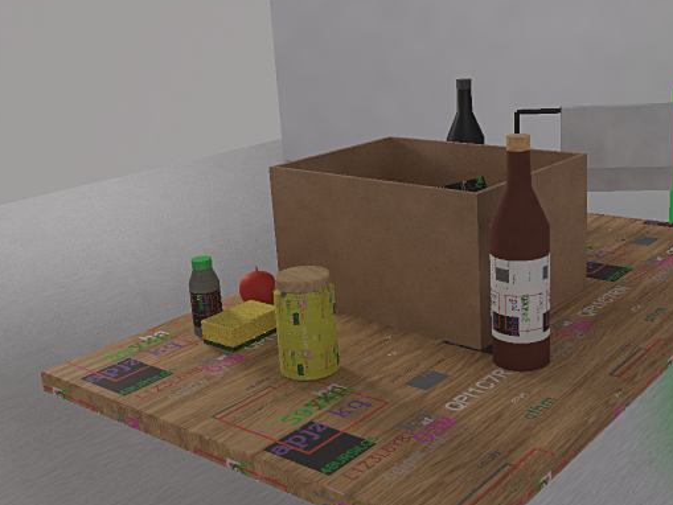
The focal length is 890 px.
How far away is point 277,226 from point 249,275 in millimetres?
91

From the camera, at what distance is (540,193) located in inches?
49.76

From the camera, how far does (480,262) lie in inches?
46.32

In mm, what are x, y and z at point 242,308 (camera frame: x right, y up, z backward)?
(-139, -84, -1335)

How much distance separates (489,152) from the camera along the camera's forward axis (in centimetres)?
146.6

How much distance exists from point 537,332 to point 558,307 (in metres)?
0.236

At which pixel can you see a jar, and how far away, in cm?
[306,323], 112.5 cm

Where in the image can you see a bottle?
(204, 291)

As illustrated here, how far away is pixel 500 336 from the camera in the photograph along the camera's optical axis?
113.6cm

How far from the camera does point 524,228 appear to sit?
1.080 metres

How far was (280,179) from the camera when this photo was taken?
1.402 m

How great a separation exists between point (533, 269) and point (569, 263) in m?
0.290

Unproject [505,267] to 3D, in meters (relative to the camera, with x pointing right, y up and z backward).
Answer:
(0.212, -0.019, -1.101)

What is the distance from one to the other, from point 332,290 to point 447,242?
17.8 cm

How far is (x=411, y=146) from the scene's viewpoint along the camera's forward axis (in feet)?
5.180

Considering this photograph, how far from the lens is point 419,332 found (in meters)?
1.281

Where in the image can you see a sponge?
[239,325]
